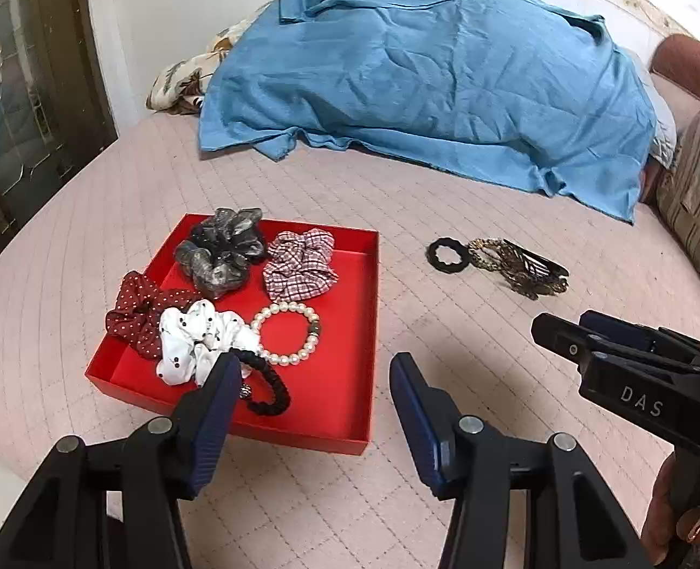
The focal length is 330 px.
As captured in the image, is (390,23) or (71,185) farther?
(390,23)

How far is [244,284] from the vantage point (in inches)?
13.19

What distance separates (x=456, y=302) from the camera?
1.152 feet

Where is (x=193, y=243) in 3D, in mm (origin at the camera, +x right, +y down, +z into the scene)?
(-160, -42, 312)

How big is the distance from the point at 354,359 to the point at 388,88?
478 millimetres

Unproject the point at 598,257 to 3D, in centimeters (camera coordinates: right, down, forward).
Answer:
(40.4, -4.0, 42.7)

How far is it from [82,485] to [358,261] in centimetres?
34.7

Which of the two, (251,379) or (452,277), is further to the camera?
(452,277)

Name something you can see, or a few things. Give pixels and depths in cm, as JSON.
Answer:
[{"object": "pink quilted bed", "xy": [374, 506], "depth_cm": 20.4}, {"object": "red tray", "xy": [352, 344], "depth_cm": 30.0}, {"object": "checked scrunchie", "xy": [301, 266], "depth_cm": 33.0}, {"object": "dark red dotted scrunchie", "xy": [138, 315], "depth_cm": 24.7}, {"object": "grey scrunchie", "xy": [222, 252], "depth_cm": 31.7}, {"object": "white scrunchie", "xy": [195, 339], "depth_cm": 24.0}]

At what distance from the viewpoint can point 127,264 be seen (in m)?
0.348

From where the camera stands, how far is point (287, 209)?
44.2cm

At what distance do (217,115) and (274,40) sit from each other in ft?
0.781

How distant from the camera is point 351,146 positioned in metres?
0.600

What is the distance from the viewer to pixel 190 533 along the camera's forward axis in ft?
0.572

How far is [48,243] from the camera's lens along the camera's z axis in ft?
1.207

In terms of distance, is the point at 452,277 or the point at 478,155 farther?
the point at 478,155

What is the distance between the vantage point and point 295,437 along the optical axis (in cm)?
21.2

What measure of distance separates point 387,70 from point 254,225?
0.418 m
